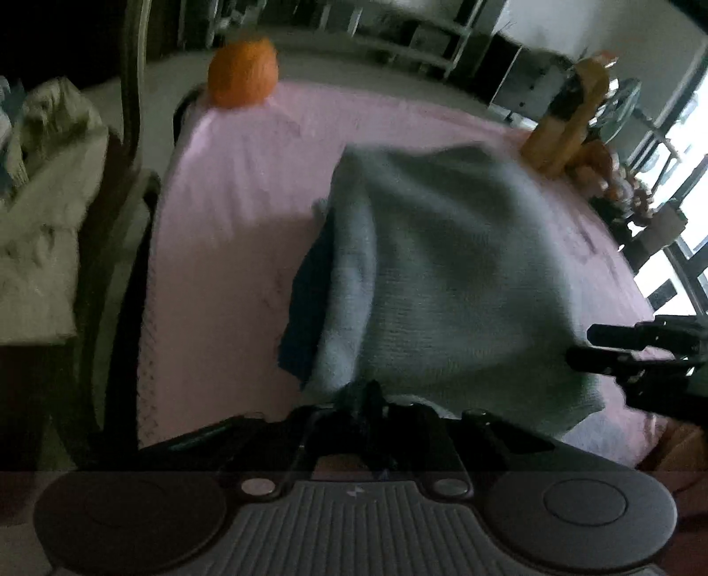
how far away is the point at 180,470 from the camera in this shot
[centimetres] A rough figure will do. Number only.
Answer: 6
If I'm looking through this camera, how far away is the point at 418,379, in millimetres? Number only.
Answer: 160
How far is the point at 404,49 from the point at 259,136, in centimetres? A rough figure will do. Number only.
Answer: 203
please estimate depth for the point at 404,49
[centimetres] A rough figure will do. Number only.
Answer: 161
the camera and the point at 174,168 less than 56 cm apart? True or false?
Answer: True.
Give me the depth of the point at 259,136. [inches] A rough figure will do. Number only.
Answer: 13
